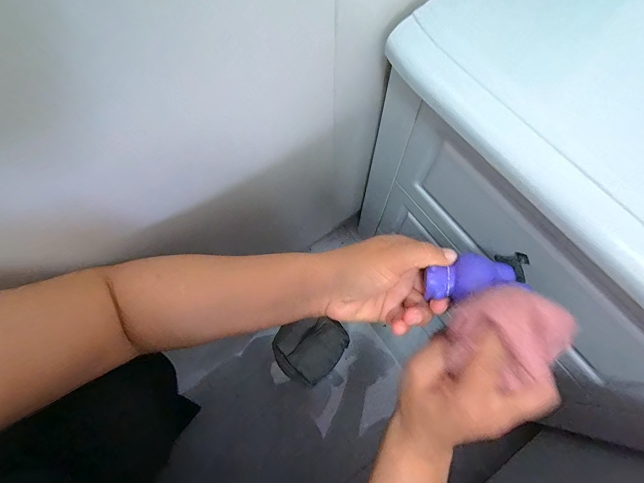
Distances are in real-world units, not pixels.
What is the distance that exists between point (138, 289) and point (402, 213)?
36.3cm

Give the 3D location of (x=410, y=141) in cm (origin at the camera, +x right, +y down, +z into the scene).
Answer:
(10.1, -11.5, 37.7)

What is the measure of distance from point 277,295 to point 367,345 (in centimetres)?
46.3

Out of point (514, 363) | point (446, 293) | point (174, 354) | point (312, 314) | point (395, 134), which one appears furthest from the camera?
point (174, 354)

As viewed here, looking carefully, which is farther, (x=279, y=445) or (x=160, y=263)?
(x=279, y=445)

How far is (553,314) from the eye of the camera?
0.21m

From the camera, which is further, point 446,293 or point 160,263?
point 160,263

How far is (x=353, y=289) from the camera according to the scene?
0.26 metres

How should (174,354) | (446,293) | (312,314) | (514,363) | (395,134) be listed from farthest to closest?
(174,354), (395,134), (312,314), (446,293), (514,363)

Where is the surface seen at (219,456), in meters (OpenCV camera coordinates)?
(-0.200, 0.418, 0.639)

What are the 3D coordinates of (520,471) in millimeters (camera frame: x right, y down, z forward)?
(288, 335, 476)

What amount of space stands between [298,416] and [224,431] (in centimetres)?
14.7

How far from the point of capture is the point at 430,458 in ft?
0.88

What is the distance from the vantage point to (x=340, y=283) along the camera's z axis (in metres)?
0.27

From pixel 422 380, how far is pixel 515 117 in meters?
0.28

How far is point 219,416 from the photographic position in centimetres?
65.6

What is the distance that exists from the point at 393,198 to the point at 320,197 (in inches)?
4.48

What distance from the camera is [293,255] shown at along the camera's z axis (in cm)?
28.9

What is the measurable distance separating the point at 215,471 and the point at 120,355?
1.598 ft

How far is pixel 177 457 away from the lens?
0.62 m

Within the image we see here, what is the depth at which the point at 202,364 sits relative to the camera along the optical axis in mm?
649

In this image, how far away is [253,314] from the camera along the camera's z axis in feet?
0.95
